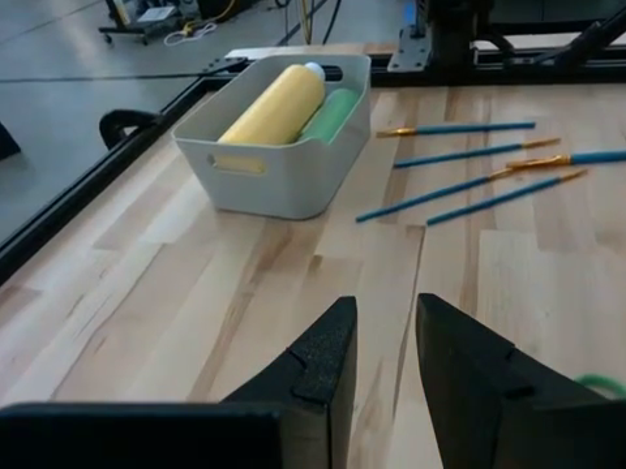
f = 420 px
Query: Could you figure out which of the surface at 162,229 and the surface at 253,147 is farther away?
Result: The surface at 162,229.
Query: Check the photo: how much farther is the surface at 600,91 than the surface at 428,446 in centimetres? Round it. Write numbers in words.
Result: Twenty-four centimetres.
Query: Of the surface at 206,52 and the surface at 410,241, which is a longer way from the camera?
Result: The surface at 206,52.
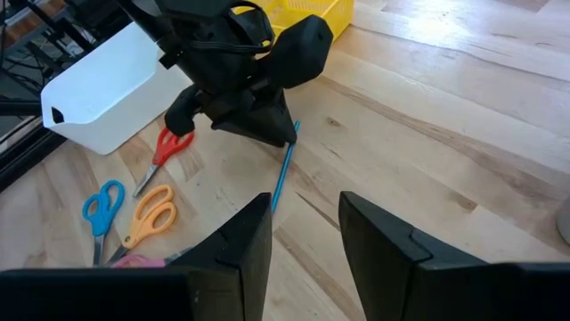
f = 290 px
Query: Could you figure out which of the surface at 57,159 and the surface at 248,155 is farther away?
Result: The surface at 57,159.
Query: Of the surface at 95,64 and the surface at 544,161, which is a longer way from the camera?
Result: The surface at 95,64.
